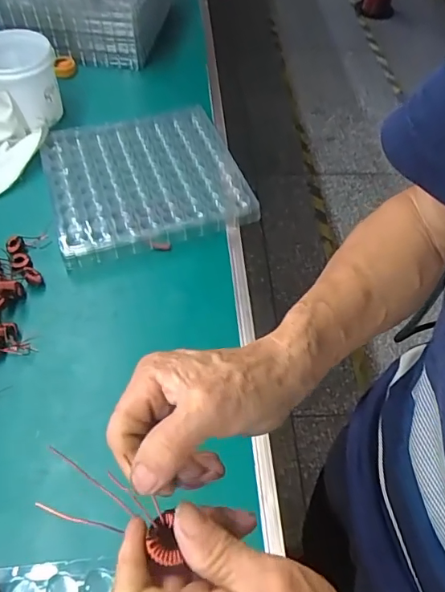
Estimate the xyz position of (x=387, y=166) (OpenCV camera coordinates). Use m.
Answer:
(0.656, -0.516, 1.870)

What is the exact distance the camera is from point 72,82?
957 mm

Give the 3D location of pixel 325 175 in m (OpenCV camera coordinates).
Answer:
(0.409, -0.479, 1.863)

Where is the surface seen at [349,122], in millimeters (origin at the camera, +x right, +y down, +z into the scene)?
(567, -780, 2109)

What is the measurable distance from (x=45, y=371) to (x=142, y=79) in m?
0.712

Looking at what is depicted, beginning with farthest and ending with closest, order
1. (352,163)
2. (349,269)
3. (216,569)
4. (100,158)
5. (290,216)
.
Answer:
(352,163) → (290,216) → (100,158) → (349,269) → (216,569)

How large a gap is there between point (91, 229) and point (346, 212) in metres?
1.299

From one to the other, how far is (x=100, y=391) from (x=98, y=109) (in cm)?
74.9

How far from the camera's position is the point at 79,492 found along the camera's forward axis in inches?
19.54

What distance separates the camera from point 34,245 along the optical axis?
26.00 inches

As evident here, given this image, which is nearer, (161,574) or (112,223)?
(161,574)

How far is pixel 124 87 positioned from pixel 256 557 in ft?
3.289

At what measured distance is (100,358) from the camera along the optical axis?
1.887ft

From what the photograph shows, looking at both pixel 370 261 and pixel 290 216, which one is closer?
pixel 370 261

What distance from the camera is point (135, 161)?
0.744m

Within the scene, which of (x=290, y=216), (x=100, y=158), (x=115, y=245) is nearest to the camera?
(x=115, y=245)

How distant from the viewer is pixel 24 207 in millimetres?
698

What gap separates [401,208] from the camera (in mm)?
390

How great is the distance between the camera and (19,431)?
51.4 cm

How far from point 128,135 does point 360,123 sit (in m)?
1.598

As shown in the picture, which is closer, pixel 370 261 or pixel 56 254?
pixel 370 261

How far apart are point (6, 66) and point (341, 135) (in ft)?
5.181

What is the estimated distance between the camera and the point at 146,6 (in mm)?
943
